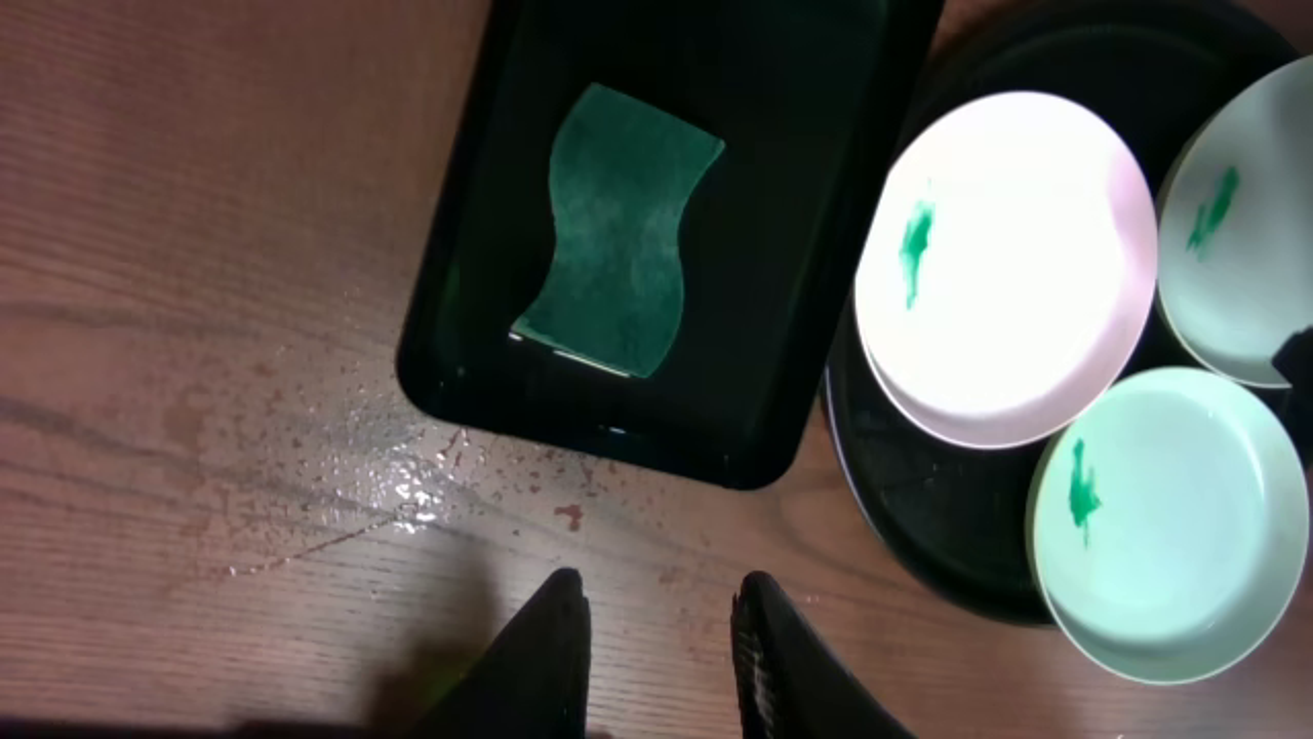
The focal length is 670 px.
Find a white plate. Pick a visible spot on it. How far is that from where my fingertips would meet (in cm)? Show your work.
Where the fingertips would meet: pixel (654, 607), depth ≈ 9.5 cm
White plate: pixel (1010, 259), depth ≈ 36.3 cm
Ahead = object depth − fingertip depth = 36.3 − 9.5 = 26.8 cm
Right of the fingertips ≈ 19.2 cm
Down from the fingertips ≈ -9.5 cm
Distance = √(ahead² + right² + down²) = √(26.8² + 19.2² + (-9.5)²) = 34.3 cm
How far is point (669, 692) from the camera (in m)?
0.372
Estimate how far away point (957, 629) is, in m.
0.405
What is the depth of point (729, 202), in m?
0.328
